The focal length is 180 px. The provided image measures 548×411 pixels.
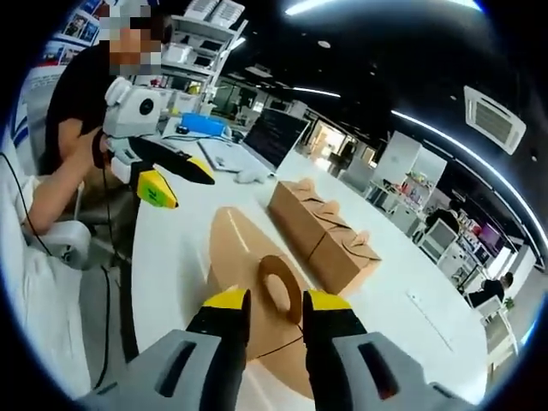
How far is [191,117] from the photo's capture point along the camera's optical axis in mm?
872

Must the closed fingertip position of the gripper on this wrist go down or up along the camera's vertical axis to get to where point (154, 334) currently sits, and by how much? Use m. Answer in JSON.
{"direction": "down", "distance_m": 0.085}

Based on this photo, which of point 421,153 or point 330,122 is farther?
point 330,122

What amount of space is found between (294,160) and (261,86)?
5.140 meters

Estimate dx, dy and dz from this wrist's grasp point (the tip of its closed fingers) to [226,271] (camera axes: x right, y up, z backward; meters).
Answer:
(-0.058, -0.006, -0.028)

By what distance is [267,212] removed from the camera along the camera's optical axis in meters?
0.457

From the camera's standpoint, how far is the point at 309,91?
14.864ft

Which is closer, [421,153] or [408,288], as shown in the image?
[408,288]

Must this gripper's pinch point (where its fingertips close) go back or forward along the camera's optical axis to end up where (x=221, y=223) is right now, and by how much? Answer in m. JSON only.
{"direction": "forward", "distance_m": 0.086}

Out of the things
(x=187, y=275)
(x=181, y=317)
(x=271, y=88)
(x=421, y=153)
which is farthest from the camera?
(x=271, y=88)

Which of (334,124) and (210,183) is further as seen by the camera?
(334,124)

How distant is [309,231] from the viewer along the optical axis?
1.151 feet

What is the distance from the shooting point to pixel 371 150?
4741 millimetres

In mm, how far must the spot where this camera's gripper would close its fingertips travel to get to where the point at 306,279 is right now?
200

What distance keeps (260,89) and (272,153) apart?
216.63 inches

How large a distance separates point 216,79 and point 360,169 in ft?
8.868

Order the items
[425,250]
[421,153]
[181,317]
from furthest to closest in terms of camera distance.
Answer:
[421,153], [425,250], [181,317]

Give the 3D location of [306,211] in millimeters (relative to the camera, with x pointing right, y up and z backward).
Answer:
(60, -10, -365)

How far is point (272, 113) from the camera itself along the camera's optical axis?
787mm

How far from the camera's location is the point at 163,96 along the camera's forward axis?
141.4 centimetres

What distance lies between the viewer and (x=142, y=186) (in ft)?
0.464

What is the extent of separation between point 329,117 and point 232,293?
19.175ft

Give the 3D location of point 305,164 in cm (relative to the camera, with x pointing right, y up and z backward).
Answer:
(19.7, 28.7, -122.1)

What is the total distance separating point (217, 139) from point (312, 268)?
0.798m

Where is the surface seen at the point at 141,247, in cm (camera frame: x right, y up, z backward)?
(-20.4, -6.2, -21.1)

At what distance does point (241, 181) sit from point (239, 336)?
502 millimetres

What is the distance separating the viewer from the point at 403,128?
12.355 feet
